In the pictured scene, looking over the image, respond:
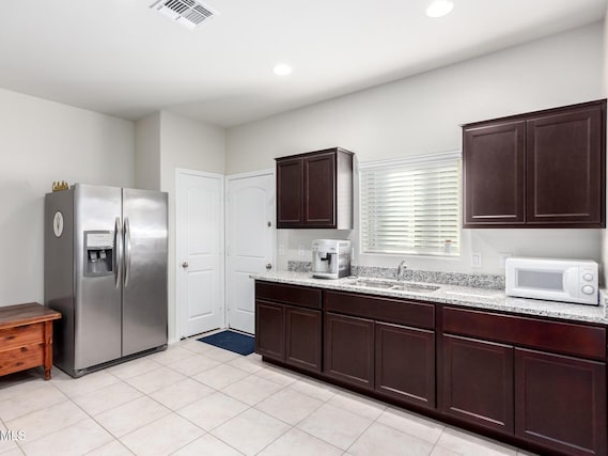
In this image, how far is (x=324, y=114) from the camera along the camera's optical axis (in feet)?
12.9

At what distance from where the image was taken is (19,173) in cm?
356

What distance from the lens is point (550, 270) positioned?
7.59 feet

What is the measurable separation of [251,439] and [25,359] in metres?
2.28

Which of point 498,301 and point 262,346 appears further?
point 262,346

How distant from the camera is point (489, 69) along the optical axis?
2.91 m

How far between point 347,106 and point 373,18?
4.37 feet

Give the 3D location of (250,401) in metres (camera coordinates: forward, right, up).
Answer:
(2.86, -0.45, -1.44)

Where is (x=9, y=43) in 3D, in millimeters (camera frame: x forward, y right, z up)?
(2593, -2276, 1425)

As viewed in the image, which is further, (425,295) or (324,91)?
(324,91)

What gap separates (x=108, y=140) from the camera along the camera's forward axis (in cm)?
429

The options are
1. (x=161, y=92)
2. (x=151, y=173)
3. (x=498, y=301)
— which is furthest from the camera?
(x=151, y=173)

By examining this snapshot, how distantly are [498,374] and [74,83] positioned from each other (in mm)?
4367

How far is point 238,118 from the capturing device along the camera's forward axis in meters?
4.48

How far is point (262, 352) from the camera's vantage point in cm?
361

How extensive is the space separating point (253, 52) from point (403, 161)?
1.67 metres

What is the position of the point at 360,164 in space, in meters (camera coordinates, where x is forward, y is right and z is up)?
(3.62, 0.58, 0.65)

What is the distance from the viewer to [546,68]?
2684 millimetres

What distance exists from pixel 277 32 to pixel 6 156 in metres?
3.09

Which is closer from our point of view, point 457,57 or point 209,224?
point 457,57

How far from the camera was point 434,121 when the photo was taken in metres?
3.18

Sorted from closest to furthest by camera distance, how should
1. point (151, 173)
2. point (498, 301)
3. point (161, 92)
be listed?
point (498, 301) → point (161, 92) → point (151, 173)

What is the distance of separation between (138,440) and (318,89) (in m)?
3.41
